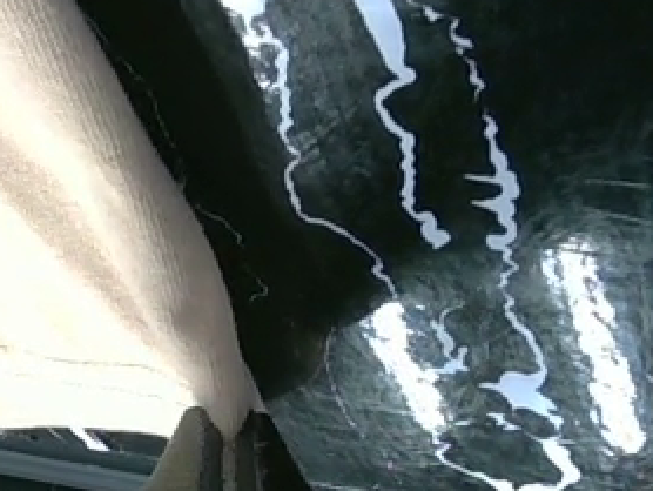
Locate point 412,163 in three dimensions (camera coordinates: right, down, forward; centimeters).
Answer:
(1.0, -1.0, 11.3)

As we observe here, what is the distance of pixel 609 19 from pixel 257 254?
0.206 feet

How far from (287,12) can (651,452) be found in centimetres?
8.0

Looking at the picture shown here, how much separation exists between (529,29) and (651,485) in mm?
77

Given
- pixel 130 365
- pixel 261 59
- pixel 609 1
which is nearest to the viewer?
pixel 609 1

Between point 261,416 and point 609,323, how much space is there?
53 mm

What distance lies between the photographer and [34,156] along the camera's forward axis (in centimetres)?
12.9

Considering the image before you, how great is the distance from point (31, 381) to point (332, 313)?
0.238 ft

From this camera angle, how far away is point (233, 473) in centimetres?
12.1

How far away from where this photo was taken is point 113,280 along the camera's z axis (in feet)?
0.463

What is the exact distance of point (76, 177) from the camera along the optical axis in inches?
5.01

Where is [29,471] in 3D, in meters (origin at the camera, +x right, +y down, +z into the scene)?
(-0.089, 0.068, 0.266)

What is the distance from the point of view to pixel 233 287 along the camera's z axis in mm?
145

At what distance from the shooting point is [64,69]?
0.114 metres

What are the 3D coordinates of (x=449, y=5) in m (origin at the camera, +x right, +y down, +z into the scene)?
(0.012, -0.024, 0.096)

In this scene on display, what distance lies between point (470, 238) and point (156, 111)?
45 millimetres

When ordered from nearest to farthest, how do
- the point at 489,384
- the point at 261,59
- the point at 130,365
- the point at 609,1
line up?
the point at 609,1
the point at 261,59
the point at 489,384
the point at 130,365

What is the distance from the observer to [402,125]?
109mm

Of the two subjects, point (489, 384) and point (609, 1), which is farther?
point (489, 384)

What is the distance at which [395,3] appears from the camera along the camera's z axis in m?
0.098

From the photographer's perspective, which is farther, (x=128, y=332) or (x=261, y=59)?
(x=128, y=332)

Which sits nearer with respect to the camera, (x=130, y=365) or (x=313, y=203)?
(x=313, y=203)

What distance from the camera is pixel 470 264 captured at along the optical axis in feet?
0.397
